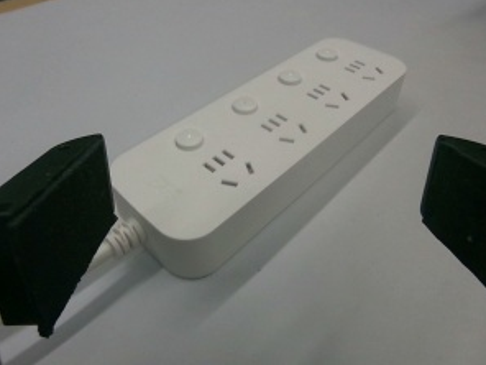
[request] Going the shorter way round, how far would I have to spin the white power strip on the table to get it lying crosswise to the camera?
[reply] 45°.
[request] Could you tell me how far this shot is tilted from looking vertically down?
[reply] 43°.
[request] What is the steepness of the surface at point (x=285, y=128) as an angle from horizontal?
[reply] 1°.
